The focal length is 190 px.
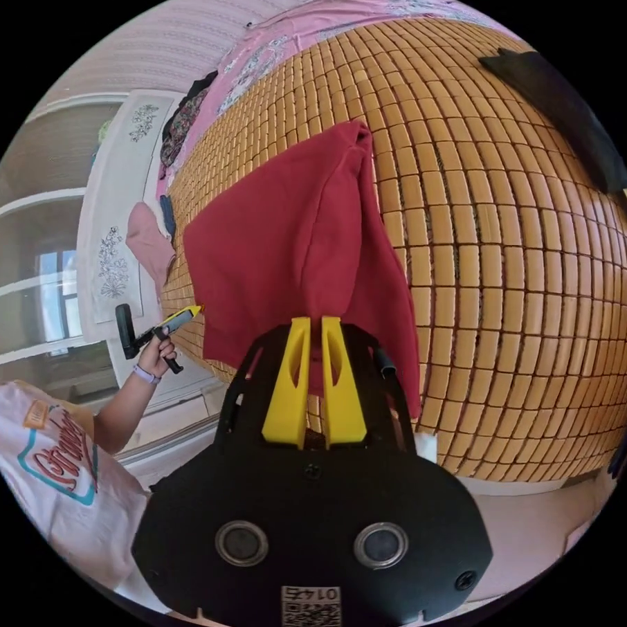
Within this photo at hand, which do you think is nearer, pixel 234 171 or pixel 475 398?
pixel 475 398

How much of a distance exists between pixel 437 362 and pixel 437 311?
0.053 m

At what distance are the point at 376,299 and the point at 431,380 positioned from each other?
0.352 ft

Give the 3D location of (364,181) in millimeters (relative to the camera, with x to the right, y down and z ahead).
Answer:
(51, -133, 167)

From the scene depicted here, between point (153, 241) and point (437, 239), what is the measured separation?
2.942 feet

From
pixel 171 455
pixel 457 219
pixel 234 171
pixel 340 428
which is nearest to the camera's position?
pixel 340 428

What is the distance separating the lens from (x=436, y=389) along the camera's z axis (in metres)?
0.176

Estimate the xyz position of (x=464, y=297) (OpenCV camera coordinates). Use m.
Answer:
(0.142, -0.015, 0.151)

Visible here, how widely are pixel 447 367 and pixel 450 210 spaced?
15.5cm

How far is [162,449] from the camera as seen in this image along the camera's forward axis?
107.8cm

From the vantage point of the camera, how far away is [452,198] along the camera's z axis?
140 millimetres

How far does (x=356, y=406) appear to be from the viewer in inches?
2.62

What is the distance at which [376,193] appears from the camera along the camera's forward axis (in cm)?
18.5

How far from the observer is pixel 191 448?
127.6cm

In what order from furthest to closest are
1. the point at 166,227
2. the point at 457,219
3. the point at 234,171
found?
1. the point at 166,227
2. the point at 234,171
3. the point at 457,219

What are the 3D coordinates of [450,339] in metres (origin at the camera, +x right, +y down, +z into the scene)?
(0.135, 0.025, 0.163)

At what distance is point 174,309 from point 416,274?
0.886m

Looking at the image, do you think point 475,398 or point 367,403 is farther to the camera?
point 475,398

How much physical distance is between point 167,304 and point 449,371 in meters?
1.074

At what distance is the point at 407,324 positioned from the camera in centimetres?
17.0

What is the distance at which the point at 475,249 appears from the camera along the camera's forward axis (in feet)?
0.447

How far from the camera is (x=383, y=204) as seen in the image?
0.601 ft

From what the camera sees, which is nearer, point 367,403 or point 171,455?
point 367,403
